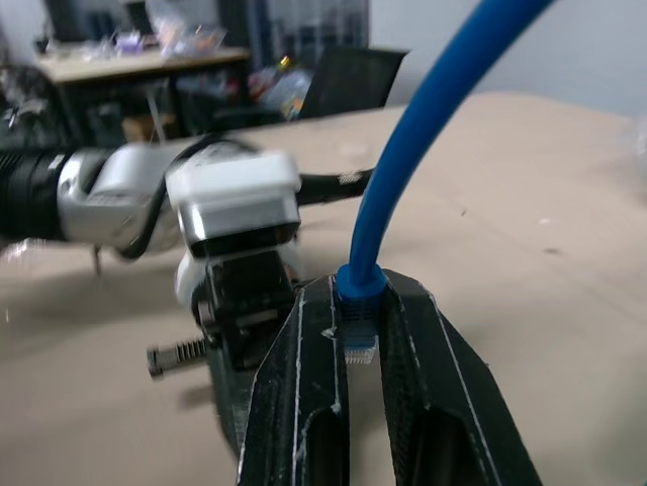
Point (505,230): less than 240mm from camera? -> no
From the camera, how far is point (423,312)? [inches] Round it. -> 3in
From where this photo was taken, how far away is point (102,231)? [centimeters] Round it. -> 23cm
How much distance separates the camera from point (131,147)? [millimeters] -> 231mm
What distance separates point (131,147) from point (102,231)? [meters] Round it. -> 0.05m
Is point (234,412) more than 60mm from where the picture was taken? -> yes
